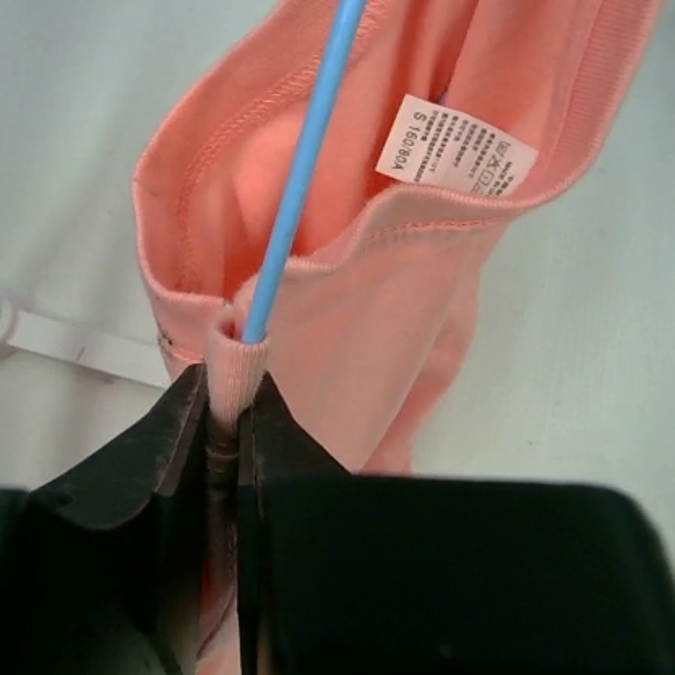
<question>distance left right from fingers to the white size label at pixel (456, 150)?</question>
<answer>Best guess: 6.8 cm to the right.</answer>
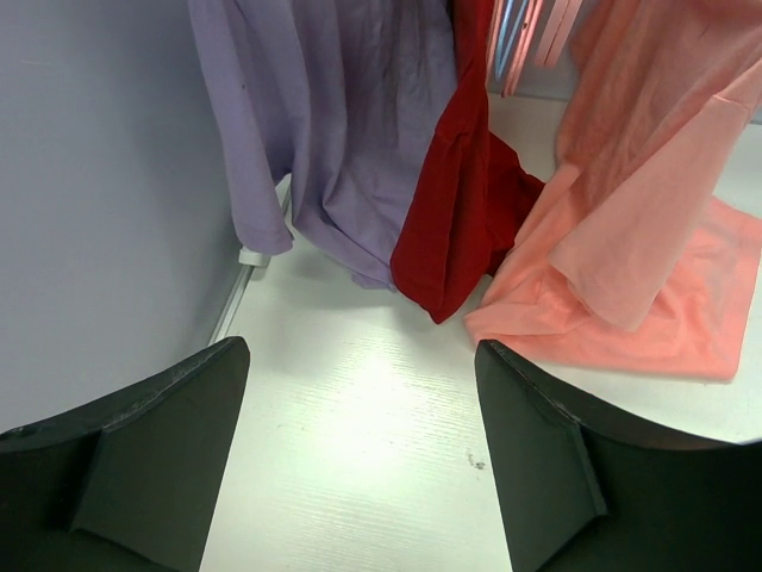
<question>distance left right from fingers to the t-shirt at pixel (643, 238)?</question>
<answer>Best guess: 20.2 cm to the right.</answer>
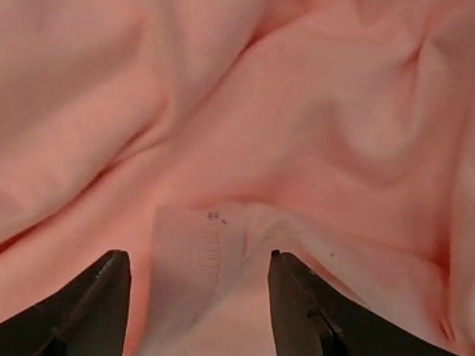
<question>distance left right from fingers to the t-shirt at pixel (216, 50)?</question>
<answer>Best guess: 0.5 cm to the right.</answer>
